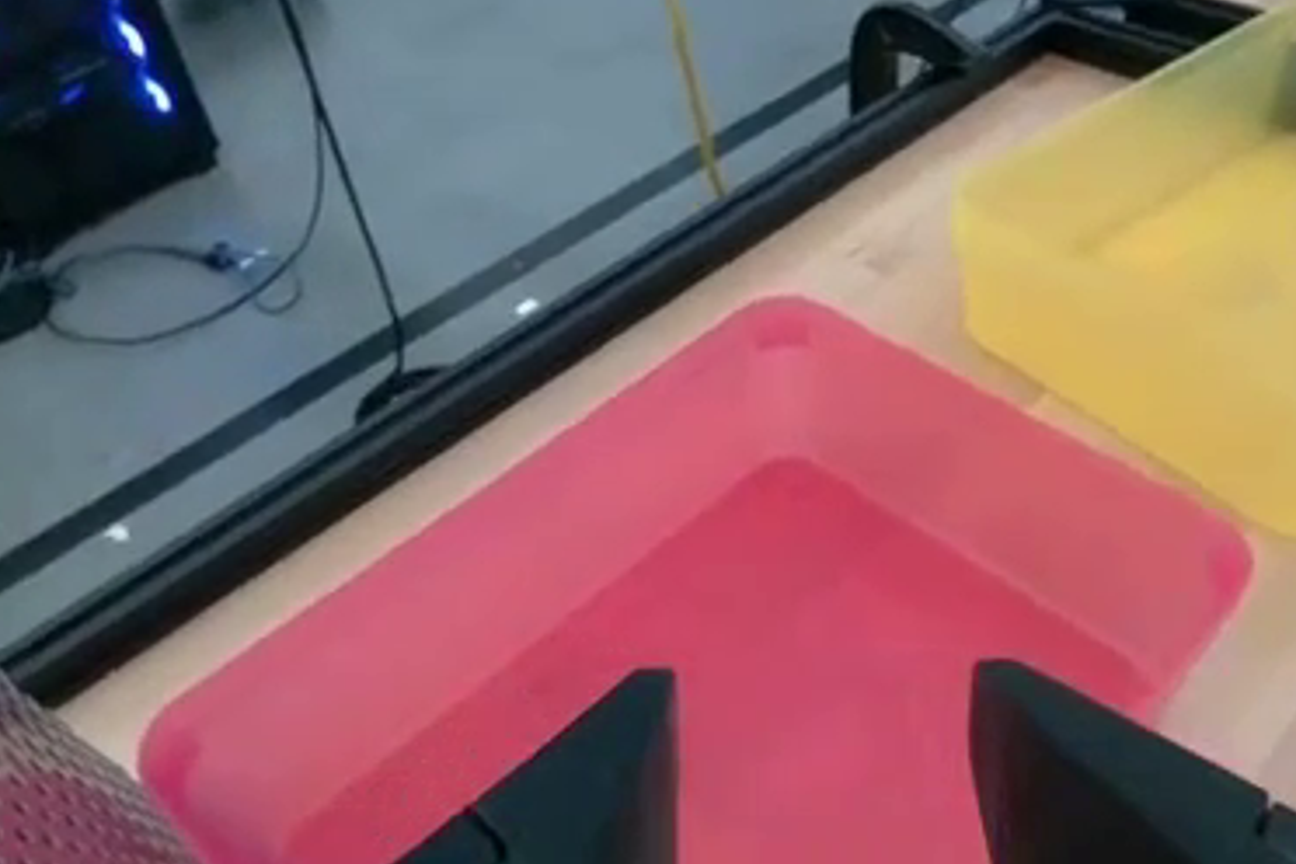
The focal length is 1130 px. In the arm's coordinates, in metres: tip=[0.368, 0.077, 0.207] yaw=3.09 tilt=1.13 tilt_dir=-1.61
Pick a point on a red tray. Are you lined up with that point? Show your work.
Red tray: at (736, 597)
Spot straight below the gripper: below the picture
Gap right in the picture: about -0.006 m
Gap up in the picture: about 0.190 m
Picture right, in the arm's axes = (cos(yaw), sin(yaw)) = (cos(3.09), sin(3.09)) = (-0.999, 0.052)
Picture up, in the arm's axes = (-sin(yaw), cos(yaw)) = (-0.052, -0.999)
Move = gap right * picture right + gap up * picture up = -0.006 * (-0.999, 0.052) + 0.190 * (-0.052, -0.999) = (-0.004, -0.190) m
New position = tip + move = (0.368, 0.077) + (-0.004, -0.190) = (0.364, -0.113) m
Distance to move = sqrt((-0.004)^2 + (-0.190)^2) = 0.190 m
Lined up (within 0.02 m)? 0.190 >= 0.02, so no
